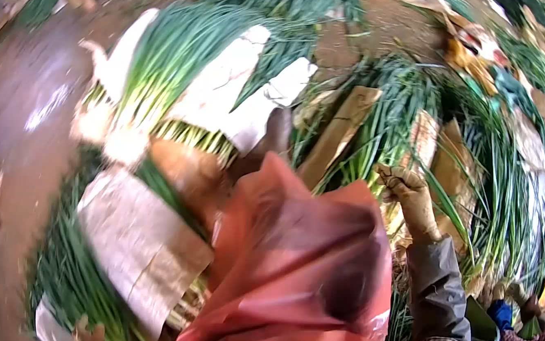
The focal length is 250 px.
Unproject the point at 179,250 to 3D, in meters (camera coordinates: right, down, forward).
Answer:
(-0.247, 0.219, 0.626)

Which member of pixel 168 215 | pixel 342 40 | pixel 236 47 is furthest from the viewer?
pixel 342 40

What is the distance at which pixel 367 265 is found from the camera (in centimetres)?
42.8

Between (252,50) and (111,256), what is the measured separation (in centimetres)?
93.5

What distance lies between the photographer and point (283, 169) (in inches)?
21.94

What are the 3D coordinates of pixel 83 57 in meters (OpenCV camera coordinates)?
(-1.251, -0.800, 1.231)

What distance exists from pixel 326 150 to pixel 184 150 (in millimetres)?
483

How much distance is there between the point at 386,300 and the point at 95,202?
2.991 ft

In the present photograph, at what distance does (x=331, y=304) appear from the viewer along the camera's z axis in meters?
0.419

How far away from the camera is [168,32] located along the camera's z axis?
0.855m

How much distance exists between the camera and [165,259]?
1.969 ft

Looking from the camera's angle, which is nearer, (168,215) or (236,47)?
(168,215)

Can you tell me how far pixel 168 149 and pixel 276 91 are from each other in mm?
486

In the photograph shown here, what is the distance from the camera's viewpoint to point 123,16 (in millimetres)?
1458

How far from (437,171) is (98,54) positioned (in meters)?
1.287

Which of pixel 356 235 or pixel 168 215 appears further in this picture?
pixel 168 215

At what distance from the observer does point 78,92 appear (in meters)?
1.138

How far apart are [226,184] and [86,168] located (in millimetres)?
639

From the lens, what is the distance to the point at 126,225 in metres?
0.651

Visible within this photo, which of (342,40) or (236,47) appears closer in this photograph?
(236,47)

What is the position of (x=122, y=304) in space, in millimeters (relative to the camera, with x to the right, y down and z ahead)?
(-419, 394, 558)

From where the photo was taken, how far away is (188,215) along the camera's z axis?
2.658ft

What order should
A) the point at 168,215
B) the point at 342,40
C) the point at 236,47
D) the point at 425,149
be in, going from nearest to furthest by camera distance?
1. the point at 168,215
2. the point at 425,149
3. the point at 236,47
4. the point at 342,40
